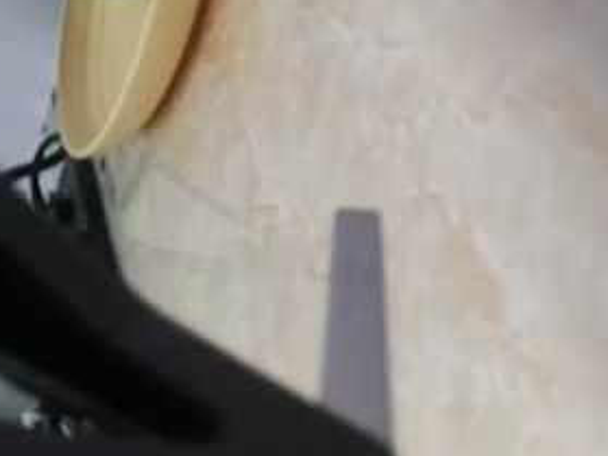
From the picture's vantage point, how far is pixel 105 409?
106 millimetres

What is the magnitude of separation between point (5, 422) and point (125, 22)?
52.3 cm

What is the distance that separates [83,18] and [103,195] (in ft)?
0.324

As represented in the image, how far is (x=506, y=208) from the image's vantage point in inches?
10.31

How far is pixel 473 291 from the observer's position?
0.269 meters

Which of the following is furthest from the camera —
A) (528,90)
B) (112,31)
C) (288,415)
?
(112,31)

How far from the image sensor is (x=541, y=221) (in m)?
0.248

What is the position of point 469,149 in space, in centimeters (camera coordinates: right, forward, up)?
(4.2, 28.0, 2.0)

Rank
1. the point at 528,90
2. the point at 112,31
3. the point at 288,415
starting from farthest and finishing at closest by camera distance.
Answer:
the point at 112,31 > the point at 528,90 > the point at 288,415

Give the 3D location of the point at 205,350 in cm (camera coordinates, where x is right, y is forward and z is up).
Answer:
(-0.9, 10.5, -1.1)

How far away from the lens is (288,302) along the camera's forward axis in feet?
1.209

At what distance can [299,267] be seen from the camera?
364mm

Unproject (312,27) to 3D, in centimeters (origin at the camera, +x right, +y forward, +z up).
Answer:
(0.3, 37.9, 6.9)

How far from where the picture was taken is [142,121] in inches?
20.15

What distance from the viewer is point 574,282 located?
0.234m

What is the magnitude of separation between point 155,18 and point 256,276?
5.24 inches

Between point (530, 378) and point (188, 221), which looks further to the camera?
point (188, 221)

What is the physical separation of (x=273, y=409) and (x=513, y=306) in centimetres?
16.4

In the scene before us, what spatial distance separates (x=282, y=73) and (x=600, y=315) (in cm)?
20.0

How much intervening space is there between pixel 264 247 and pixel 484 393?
147 millimetres

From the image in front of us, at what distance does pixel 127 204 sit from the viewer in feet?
1.834

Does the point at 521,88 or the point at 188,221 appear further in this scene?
the point at 188,221

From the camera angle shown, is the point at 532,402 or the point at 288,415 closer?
the point at 288,415
